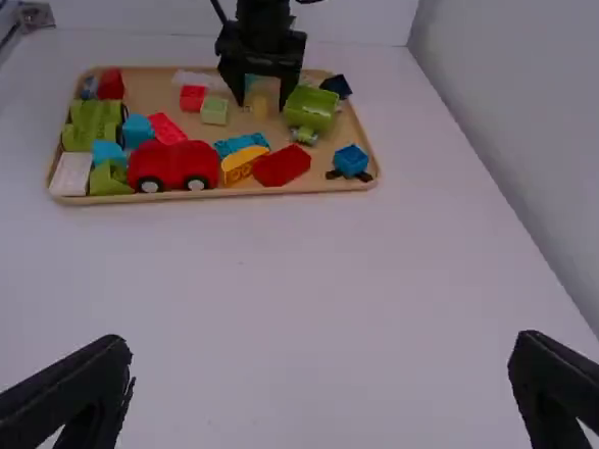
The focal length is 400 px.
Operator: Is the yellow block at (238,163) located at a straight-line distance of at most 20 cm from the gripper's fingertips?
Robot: nope
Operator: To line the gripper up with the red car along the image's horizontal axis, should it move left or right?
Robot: left
